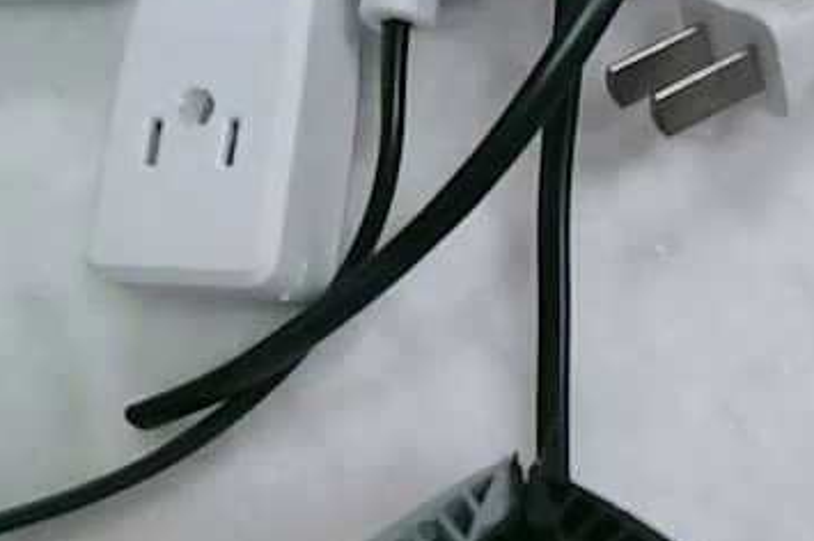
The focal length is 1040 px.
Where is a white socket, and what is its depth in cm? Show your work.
Location: (216, 127)
Endpoints: (118, 86), (354, 118)
Span in pixels = √((354 - 118)² + (118 - 86)²) = 238 px
Real span ≈ 2.9 cm
Distance from the camera = focal length × real span / span in pixels = 1040 × 2.9 / 238 = 12.7 cm
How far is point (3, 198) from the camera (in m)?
0.151
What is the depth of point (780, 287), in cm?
12.6
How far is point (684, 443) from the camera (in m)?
0.126
